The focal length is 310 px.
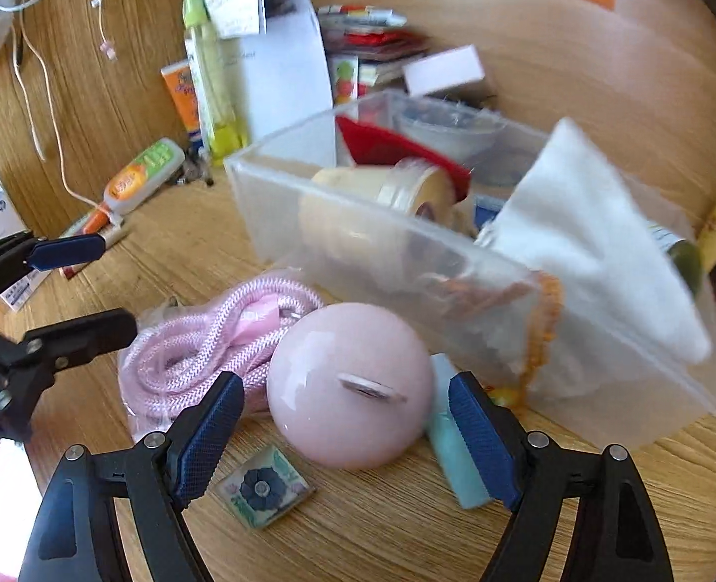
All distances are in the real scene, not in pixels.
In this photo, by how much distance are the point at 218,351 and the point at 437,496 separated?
11.6 centimetres

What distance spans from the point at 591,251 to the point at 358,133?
0.410ft

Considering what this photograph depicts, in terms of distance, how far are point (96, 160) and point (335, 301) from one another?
1.107 feet

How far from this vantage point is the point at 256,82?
0.823 feet

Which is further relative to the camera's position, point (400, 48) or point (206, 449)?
point (400, 48)

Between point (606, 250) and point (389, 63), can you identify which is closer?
point (606, 250)

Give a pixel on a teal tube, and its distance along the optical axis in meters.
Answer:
(456, 459), 0.105 meters

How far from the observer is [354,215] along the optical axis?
4.51 inches

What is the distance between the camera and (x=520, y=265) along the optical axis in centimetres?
8.5

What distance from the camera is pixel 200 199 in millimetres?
265

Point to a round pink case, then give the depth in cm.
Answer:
[350,384], 9.0 cm

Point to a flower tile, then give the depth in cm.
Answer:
(263,488), 9.9 cm

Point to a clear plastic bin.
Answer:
(451, 260)

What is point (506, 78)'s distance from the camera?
231mm

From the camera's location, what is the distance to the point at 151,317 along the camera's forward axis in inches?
6.23

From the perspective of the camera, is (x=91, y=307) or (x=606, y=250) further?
(x=91, y=307)

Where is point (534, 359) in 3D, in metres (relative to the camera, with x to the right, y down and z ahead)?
(0.059, 0.022, 0.088)

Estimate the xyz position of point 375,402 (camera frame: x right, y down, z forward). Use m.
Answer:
(0.005, 0.035, 0.092)

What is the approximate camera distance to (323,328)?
0.327 feet

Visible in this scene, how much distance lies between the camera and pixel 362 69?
213mm

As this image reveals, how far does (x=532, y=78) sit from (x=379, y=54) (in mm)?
158
